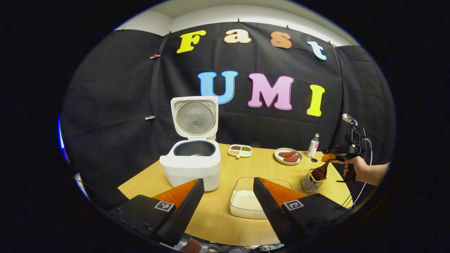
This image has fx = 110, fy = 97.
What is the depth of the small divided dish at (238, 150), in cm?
78.9
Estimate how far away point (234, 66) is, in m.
0.741
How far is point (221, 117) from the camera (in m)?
0.879
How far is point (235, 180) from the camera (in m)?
0.492
